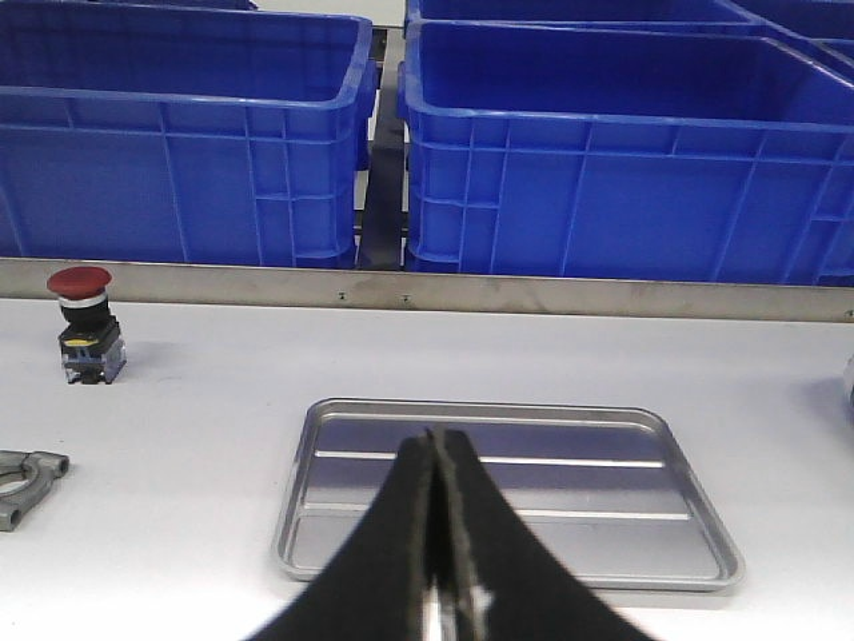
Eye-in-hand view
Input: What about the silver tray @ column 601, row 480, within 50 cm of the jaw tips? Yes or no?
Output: yes
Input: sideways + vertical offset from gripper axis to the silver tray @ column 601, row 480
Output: right by 10.2 cm and down by 16.6 cm
